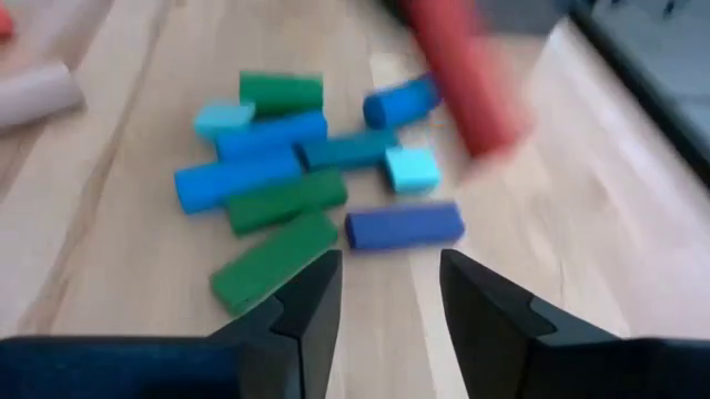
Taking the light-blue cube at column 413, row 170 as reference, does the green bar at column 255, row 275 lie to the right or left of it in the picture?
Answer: Left
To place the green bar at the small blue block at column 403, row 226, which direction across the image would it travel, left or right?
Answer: Right
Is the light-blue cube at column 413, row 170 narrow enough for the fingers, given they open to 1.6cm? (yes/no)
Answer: No
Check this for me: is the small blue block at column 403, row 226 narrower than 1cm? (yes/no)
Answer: No
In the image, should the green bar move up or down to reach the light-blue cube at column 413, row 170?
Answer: Up
